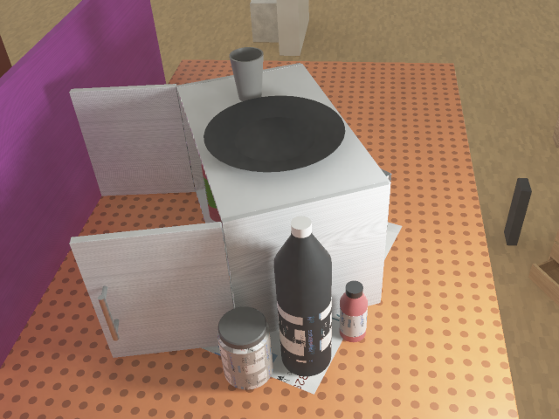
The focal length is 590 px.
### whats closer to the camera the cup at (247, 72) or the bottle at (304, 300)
The bottle

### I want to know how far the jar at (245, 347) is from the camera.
~92.6 cm

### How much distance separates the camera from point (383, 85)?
~178.1 cm

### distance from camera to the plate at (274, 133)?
~107.4 cm

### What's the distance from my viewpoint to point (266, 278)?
~99.9 cm

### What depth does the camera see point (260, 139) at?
~106.3 cm

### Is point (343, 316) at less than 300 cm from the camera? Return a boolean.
True

